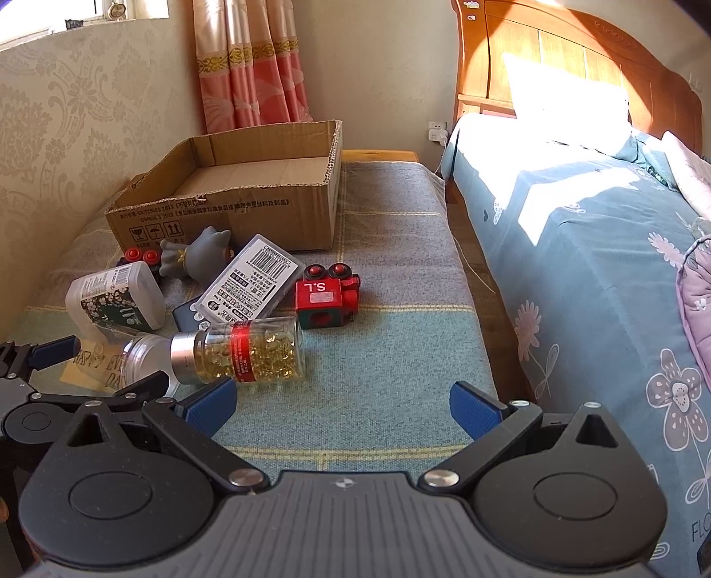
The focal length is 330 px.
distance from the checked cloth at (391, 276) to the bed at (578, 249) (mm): 461
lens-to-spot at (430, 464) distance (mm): 188
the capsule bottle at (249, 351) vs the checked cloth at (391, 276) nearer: capsule bottle
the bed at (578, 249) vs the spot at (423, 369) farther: bed at (578, 249)
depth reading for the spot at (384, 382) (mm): 232
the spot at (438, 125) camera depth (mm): 1355
